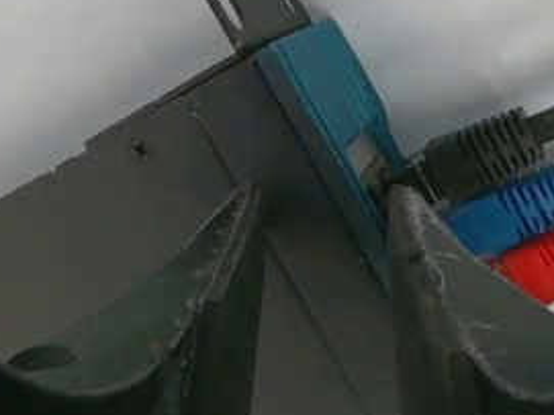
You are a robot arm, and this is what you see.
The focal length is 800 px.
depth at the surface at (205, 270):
10.3 cm
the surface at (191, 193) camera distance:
15.7 cm
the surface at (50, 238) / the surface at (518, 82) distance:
10.6 cm
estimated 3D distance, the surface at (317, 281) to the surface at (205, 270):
5.5 cm
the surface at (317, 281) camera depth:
15.5 cm
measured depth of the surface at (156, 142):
15.6 cm
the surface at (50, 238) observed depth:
17.2 cm
